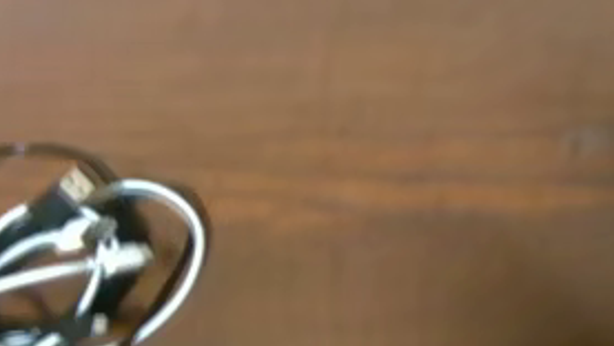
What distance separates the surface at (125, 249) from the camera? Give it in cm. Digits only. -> 34
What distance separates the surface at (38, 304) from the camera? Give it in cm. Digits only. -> 36
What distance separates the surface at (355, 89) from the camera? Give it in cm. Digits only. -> 38
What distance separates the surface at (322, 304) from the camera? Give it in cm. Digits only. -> 31
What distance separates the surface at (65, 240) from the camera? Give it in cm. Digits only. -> 35
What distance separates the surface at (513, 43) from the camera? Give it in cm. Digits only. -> 37
